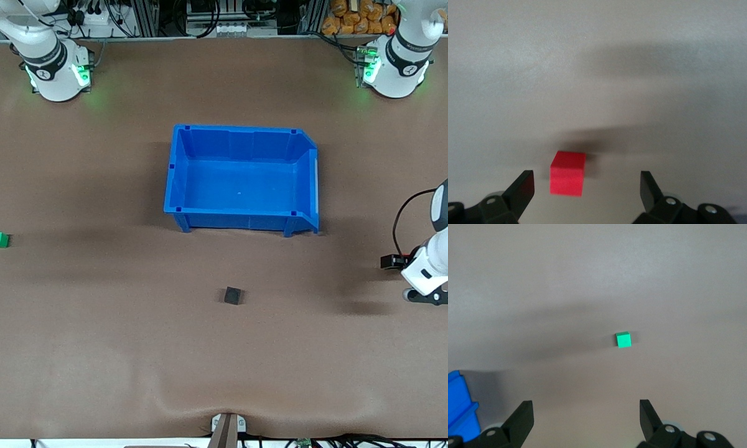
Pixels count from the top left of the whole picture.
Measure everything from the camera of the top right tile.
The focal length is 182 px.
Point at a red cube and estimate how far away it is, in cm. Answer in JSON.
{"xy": [568, 174], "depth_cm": 17.8}
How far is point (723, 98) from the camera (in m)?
0.183
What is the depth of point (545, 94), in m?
0.191
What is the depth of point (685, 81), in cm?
18.0
